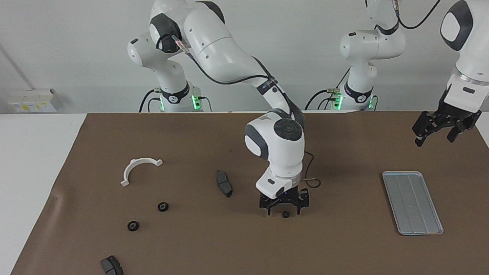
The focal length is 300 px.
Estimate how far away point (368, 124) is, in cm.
120.8
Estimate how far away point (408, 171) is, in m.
1.080
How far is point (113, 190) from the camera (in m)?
1.015
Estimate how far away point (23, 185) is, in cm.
101.6
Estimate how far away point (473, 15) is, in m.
0.570
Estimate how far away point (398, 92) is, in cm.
200.5
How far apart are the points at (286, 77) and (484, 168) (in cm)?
117.3
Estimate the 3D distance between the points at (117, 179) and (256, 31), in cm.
107.1
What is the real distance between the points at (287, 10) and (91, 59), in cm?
112.8
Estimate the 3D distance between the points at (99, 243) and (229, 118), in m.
0.640
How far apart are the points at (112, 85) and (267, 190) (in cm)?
155.5
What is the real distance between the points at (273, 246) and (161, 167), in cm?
49.3
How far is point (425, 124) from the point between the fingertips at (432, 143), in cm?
10.9
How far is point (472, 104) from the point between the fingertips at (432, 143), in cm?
20.7
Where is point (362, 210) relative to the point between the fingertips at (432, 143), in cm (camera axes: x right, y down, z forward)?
-11.5, 20.3, 21.3
